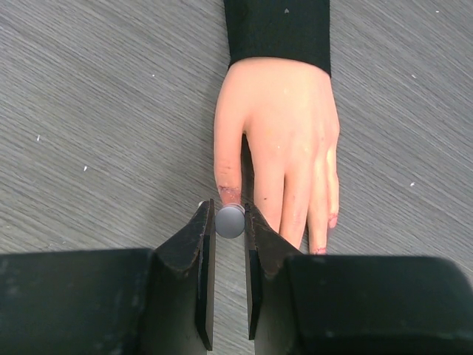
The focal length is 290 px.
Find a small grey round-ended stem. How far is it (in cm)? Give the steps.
Location: (230, 220)
Endpoints: (229, 205), (229, 238)
Size in pixels = 238 - 205 = 33 px
Real size ~ 1.6 cm
Depth = focal length * real size / size in pixels = 290 * 1.6 / 33 = 14.1 cm
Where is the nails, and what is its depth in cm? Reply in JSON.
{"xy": [229, 195], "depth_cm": 18.1}
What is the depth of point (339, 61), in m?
0.227
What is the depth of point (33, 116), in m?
0.185
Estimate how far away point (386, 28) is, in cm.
23.6
